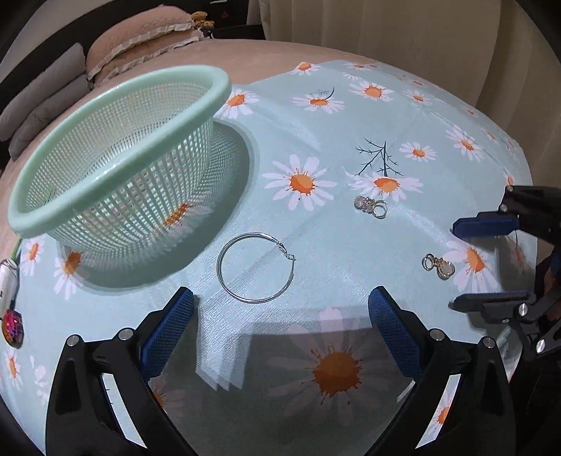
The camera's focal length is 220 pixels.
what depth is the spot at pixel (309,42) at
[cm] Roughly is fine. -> About 101 cm from the camera.
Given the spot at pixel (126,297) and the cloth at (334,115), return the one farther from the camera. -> The cloth at (334,115) lies farther out.
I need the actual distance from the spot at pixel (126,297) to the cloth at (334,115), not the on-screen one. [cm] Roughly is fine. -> roughly 26 cm
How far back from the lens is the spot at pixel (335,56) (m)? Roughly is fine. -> The depth is 0.45 m.
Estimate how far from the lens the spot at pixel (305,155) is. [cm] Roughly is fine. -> About 18 cm from the camera.
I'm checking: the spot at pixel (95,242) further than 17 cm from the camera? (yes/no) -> no
